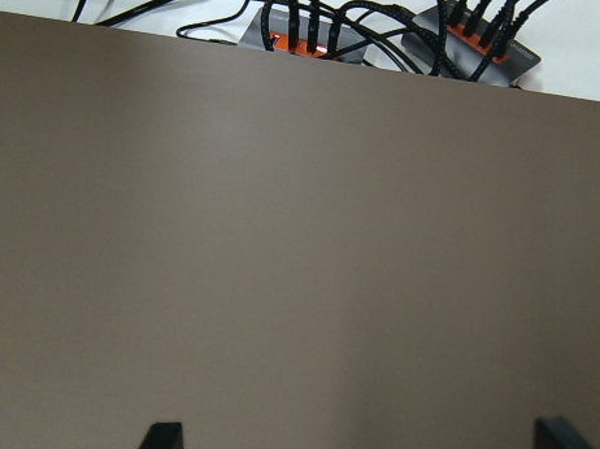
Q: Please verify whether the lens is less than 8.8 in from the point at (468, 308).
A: Nope
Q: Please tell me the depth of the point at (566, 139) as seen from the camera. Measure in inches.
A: The camera is separated from the point at (566, 139) by 14.7 in.
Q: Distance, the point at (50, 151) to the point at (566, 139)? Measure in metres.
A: In the real scene, the point at (50, 151) and the point at (566, 139) are separated by 0.316 m, point to point.
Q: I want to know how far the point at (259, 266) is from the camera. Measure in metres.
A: Relative to the camera, the point at (259, 266) sits at a depth of 0.332 m.
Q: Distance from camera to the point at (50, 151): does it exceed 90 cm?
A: Nope
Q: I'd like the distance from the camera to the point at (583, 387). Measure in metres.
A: Seen from the camera, the point at (583, 387) lies at a depth of 0.304 m.
